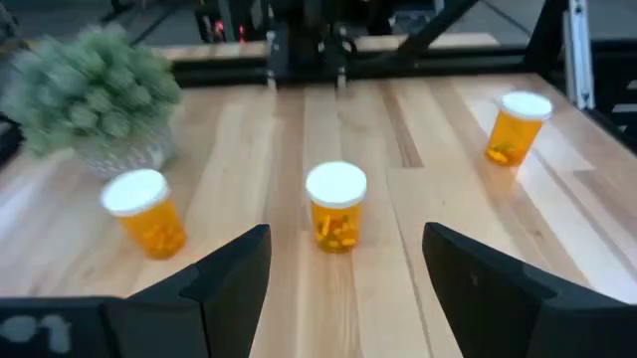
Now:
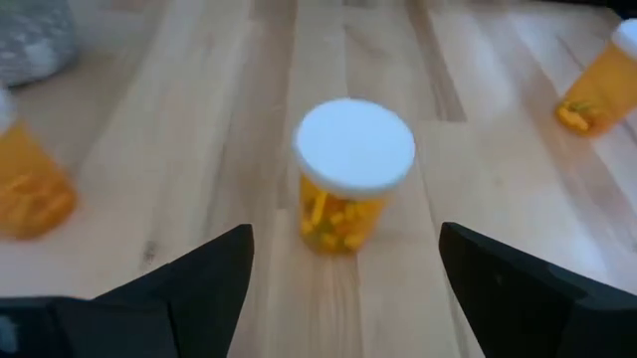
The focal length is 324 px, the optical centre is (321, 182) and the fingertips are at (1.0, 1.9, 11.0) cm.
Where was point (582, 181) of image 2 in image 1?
[503, 195]
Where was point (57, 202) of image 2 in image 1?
[177, 237]
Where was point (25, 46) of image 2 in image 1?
[151, 154]
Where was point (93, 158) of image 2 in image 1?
[190, 215]
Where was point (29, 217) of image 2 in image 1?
[165, 246]
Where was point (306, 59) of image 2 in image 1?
[312, 139]
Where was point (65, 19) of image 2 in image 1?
[168, 135]
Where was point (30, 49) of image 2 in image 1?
[153, 156]
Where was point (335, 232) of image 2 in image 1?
[337, 238]
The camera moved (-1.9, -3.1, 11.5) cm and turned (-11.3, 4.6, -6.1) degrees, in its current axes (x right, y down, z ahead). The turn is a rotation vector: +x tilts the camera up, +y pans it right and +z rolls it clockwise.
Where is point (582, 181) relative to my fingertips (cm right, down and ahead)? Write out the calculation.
Same point in image 1: (503, 195)
Lens distortion: small
With the camera's turn undone = (503, 195) rotated by (11.3, -4.6, 6.1) degrees = (472, 149)
Parallax in x = 472 - 582 = -110 px
Pixels from centre = 472 - 321 = 151 px
Depth = (focal length × move right - pixels from centre × move ahead) / parallax = (324 × (-1.9) - 151 × 11.5) / (-110) = (-615.6 - 1736.5) / (-110) = -2352.1 / (-110) = 21.4 cm
Right of the camera ≈ 17.6 cm
Down from the camera ≈ -0.1 cm
Offset = (right, down, depth) - fingertips = (17.6, -0.1, 21.4) - (1.0, 1.9, 11.0) = (16.6, -2.0, 10.4) cm
Between the fingers? no
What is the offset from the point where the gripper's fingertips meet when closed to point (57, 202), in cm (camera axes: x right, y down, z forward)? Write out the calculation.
Same point in image 1: (177, 237)
Lens distortion: small
With the camera's turn undone = (177, 237) rotated by (11.3, -4.6, 6.1) degrees = (144, 156)
Parallax in x = 144 - 57 = 87 px
Pixels from centre = 144 - 321 = -177 px
Depth = (focal length × move right - pixels from centre × move ahead) / parallax = (324 × (-1.9) - (-177) × 11.5) / 87 = (-615.6 - (-2035.5)) / 87 = 1419.9 / 87 = 16.3 cm
Right of the camera ≈ -13.5 cm
Down from the camera ≈ 1.0 cm
Offset = (right, down, depth) - fingertips = (-13.5, 1.0, 16.3) - (1.0, 1.9, 11.0) = (-14.5, -0.9, 5.3) cm
Between the fingers? no
